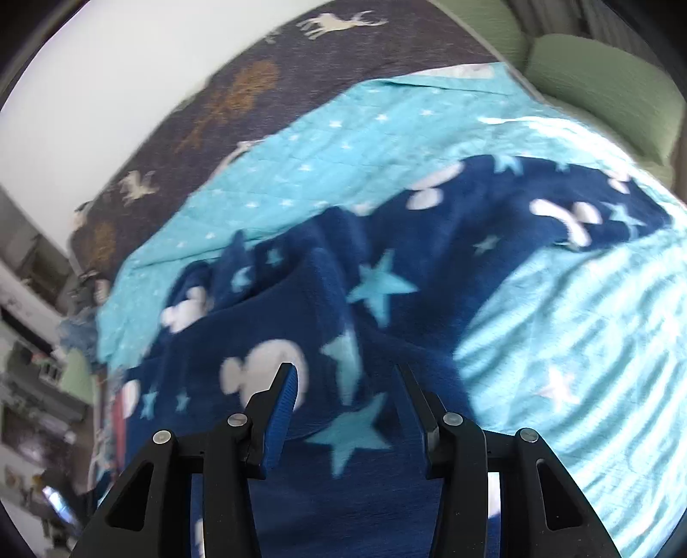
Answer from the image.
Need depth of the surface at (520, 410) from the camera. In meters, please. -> 0.116
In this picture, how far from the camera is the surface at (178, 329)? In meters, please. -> 0.269
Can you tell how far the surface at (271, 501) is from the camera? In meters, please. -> 0.131
